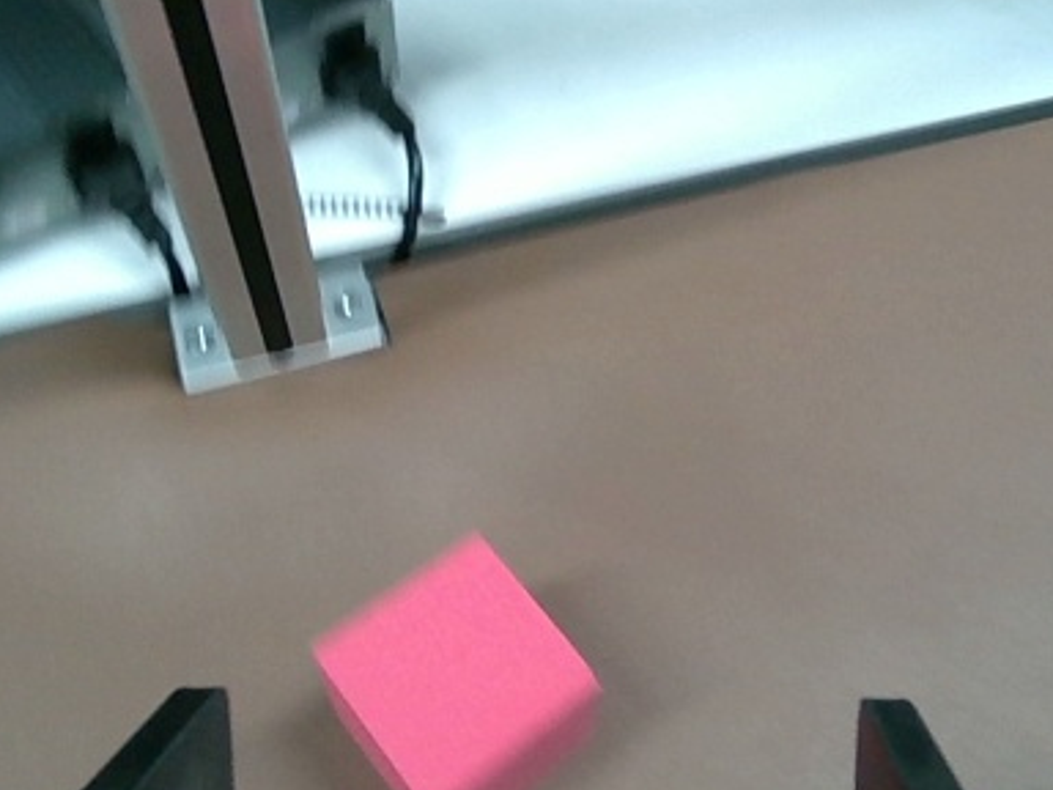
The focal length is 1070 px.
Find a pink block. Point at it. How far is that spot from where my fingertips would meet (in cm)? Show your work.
Where the fingertips would meet: pixel (544, 751), depth ≈ 16.4 cm
Pink block: pixel (459, 687), depth ≈ 30.5 cm
Ahead = object depth - fingertip depth = 30.5 - 16.4 = 14.1 cm
Right of the fingertips ≈ -3.3 cm
Down from the fingertips ≈ 3.5 cm
Straight-line distance = sqrt(ahead^2 + right^2 + down^2) = sqrt(14.1^2 + (-3.3)^2 + 3.5^2) = 14.9 cm
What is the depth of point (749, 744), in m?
0.361
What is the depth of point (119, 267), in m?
0.462
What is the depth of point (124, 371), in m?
0.423
